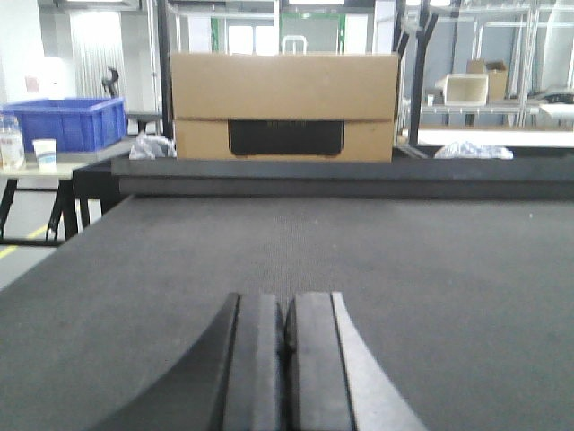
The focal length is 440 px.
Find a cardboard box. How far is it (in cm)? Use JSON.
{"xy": [238, 103], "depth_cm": 88.5}
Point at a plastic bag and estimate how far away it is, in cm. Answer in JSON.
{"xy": [150, 147], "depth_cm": 139.9}
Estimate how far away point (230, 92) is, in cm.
88.0
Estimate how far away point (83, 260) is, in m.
0.618
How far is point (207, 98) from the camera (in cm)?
88.1
